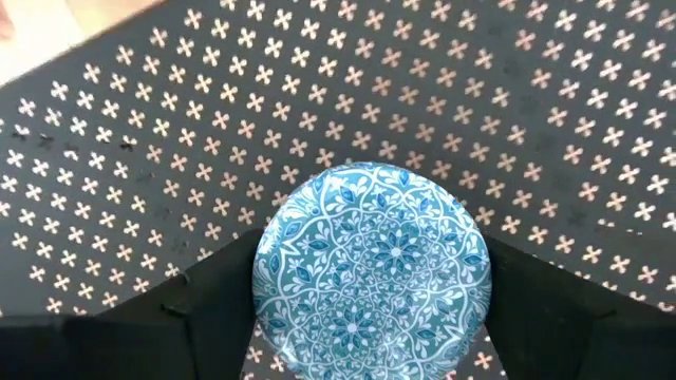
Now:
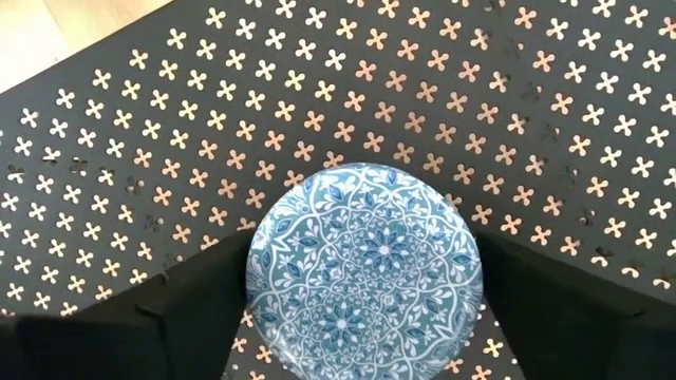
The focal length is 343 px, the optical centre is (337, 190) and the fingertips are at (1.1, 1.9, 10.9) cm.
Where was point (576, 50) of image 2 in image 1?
[569, 69]
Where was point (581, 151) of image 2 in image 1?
[574, 159]
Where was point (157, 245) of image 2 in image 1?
[167, 232]
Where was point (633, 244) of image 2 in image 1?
[620, 242]
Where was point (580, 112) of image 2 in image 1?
[573, 124]
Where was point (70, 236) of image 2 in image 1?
[87, 224]
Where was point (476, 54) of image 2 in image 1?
[480, 71]
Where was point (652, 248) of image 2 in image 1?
[637, 245]
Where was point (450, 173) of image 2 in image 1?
[456, 178]
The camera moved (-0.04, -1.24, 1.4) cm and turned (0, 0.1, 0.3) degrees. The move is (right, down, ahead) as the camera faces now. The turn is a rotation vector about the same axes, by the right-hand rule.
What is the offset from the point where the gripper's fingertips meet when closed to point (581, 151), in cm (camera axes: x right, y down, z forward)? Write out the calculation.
Same point in image 1: (574, 159)
Lens distortion: small
Without the rotation = (574, 159) rotated by (0, -0.1, -0.3) degrees = (573, 158)
Shift in x = 573 − 581 = -8 px, too small to triangulate
Depth by eye ≈ 11.9 cm
Right of the camera = (x − centre x) × depth ÷ focal length = (581 − 337) × 11.9 ÷ 343 = 8.5 cm
Down from the camera = (y − centre y) × depth ÷ focal length = (151 − 190) × 11.9 ÷ 343 = -1.4 cm
Offset = (right, down, depth) − fingertips = (8.5, -1.4, 11.9) − (1.1, 1.9, 10.9) = (7.4, -3.3, 1.0) cm
Between the fingers? no
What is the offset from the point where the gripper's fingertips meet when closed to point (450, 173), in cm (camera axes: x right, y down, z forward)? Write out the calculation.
Same point in image 1: (456, 178)
Lens distortion: small
Without the rotation = (456, 178) rotated by (0, -0.1, -0.3) degrees = (455, 177)
Shift in x = 455 − 450 = 5 px, too small to triangulate
Depth by eye ≈ 12.2 cm
Right of the camera = (x − centre x) × depth ÷ focal length = (450 − 337) × 12.2 ÷ 343 = 4.0 cm
Down from the camera = (y − centre y) × depth ÷ focal length = (173 − 190) × 12.2 ÷ 343 = -0.6 cm
Offset = (right, down, depth) − fingertips = (4.0, -0.6, 12.2) − (1.1, 1.9, 10.9) = (2.9, -2.5, 1.3) cm
Between the fingers? no
